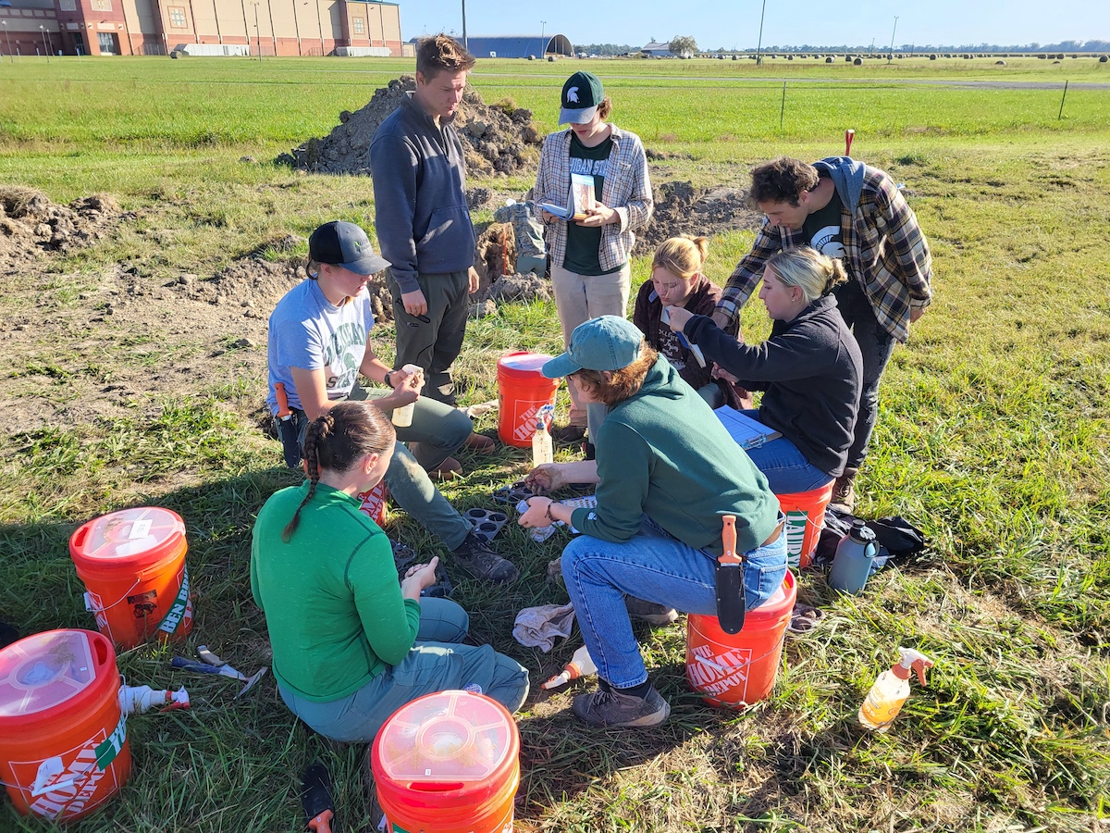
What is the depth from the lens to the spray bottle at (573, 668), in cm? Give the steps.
Edge pixels: (542, 685), (592, 660)
True span across the line of sight ≈ 23.6 cm
Apparent span = √((592 − 542)² + (685 − 660)²) = 56 px
Focal length ≈ 720 px
Distance from the camera = focal length × true span / apparent span = 720 × 23.6 / 56 = 303.4 cm
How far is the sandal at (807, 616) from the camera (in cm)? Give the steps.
Edge pixels: (792, 610), (826, 617)
True span across the line of sight ≈ 15.6 cm
Apparent span = √((826 − 792)² + (617 − 610)²) = 35 px
Distance from the camera = focal length × true span / apparent span = 720 × 15.6 / 35 = 320.9 cm
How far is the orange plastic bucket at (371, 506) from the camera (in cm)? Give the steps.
Edge pixels: (382, 481), (380, 526)
True span across the line of sight ≈ 23.9 cm
Apparent span = √((382 − 380)² + (526 − 481)²) = 45 px
Distance from the camera = focal length × true span / apparent span = 720 × 23.9 / 45 = 382.4 cm
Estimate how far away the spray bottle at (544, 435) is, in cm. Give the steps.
Edge pixels: (543, 404), (542, 463)
True span across the line of sight ≈ 32.8 cm
Apparent span = √((543 − 542)² + (463 − 404)²) = 59 px
Distance from the camera = focal length × true span / apparent span = 720 × 32.8 / 59 = 400.3 cm
